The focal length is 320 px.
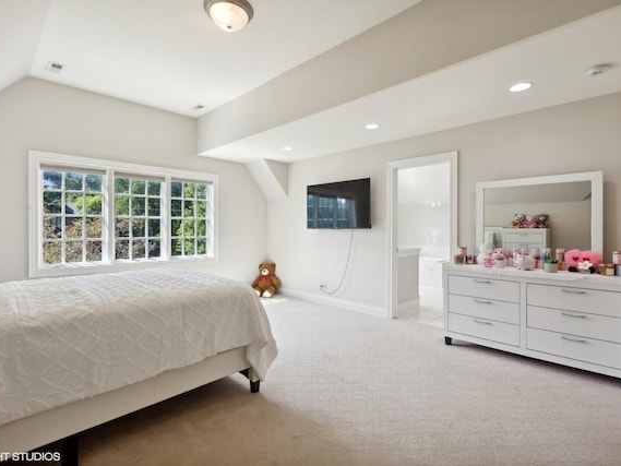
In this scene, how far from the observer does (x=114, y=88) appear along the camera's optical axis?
12.3ft

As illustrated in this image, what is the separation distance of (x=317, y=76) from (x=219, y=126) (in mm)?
1824

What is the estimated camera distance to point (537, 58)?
198 cm

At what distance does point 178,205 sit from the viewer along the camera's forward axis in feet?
15.4

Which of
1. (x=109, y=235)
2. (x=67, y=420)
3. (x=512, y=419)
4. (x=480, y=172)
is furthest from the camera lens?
(x=109, y=235)

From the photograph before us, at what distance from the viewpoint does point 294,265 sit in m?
5.31

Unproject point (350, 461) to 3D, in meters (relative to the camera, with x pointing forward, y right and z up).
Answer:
(1.56, 0.20, -1.13)

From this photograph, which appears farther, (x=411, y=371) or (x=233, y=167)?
(x=233, y=167)

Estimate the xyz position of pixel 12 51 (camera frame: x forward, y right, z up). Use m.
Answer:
(2.59, -2.37, 1.45)

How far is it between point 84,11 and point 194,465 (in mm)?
3089

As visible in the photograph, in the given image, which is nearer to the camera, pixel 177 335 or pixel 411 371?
pixel 177 335

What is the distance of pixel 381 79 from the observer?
2457 mm

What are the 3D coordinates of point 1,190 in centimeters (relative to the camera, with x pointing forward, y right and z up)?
(330, -313, 43)

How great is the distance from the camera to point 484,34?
6.36 feet

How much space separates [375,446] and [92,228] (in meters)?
3.97

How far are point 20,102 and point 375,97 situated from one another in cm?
368

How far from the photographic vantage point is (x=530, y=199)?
294 centimetres

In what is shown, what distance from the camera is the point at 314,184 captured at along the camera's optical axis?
4.91m

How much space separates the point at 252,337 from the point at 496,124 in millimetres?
3078

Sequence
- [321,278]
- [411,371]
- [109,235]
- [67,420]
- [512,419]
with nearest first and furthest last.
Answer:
[67,420]
[512,419]
[411,371]
[109,235]
[321,278]

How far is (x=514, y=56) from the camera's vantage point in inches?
77.1

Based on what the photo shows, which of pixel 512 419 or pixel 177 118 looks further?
pixel 177 118

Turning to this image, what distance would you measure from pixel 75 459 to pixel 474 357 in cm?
289
